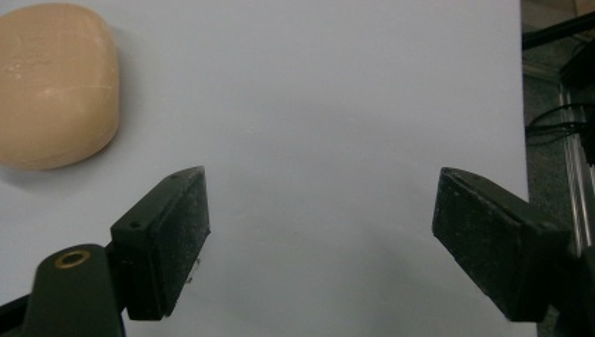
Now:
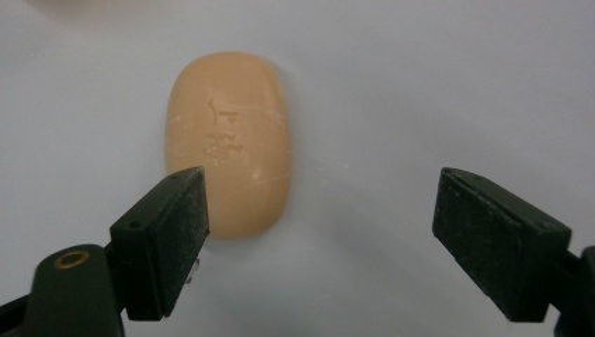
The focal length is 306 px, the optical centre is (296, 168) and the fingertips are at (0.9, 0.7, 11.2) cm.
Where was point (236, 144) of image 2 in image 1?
[44, 60]
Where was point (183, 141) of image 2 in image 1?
out of view
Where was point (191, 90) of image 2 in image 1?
out of view
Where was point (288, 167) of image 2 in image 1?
[113, 83]
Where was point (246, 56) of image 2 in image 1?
[68, 5]
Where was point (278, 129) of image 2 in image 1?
[96, 49]
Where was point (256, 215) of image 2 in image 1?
[68, 122]
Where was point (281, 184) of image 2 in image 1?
[101, 93]
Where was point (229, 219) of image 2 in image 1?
[33, 129]
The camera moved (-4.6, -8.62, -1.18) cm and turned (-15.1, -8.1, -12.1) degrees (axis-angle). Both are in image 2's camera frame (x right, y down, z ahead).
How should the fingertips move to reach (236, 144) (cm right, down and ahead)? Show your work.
In image 1: (44, 60)
Lens distortion: small
Without the rotation = (44, 60) rotated by (15.1, 8.1, 12.1) degrees = (114, -77)
Shift in y = -77 − 144 = -221 px
Pixels from centre = -77 − 168 = -245 px
Depth = (focal length × move down − pixels from centre × move ahead) ÷ shift = (306 × (-8.62) − (-245) × (-1.18)) ÷ (-221) = (-2637.72 − 289.1) ÷ (-221) = -2926.82 ÷ (-221) = 13.2 cm
Right of the camera = (x − centre x) × depth ÷ focal length = (236 − 296) × 13.2 ÷ 306 = -2.6 cm
Down from the camera = (y − centre y) × depth ÷ focal length = (144 − 168) × 13.2 ÷ 306 = -1.0 cm
Offset = (right, down, depth) − fingertips = (-2.6, -1.0, 13.2) − (0.9, 0.7, 11.2) = (-3.5, -1.7, 2.0) cm
Would the fingertips close on that exact spot? no
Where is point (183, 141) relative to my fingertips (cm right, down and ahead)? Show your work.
In image 1: out of view, so can't triangulate
Depth ≈ 13.4 cm
Right of the camera = (x − centre x) × depth ÷ focal length = (183 − 296) × 13.4 ÷ 306 = -4.9 cm
Down from the camera = (y − centre y) × depth ÷ focal length = (141 − 168) × 13.4 ÷ 306 = -1.2 cm
Offset = (right, down, depth) − fingertips = (-4.9, -1.2, 13.4) − (0.9, 0.7, 11.2) = (-5.8, -1.9, 2.2) cm
Would the fingertips close on that exact spot? no
